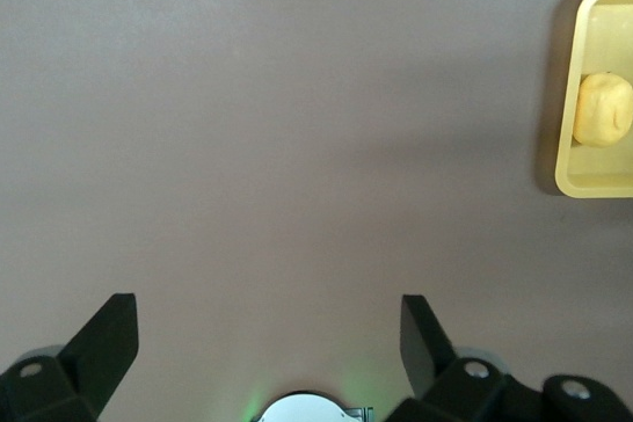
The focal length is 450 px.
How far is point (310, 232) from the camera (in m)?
0.616
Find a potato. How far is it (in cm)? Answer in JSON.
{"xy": [604, 109], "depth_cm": 52.6}
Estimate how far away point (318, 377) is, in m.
0.673
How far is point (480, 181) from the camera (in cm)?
59.1
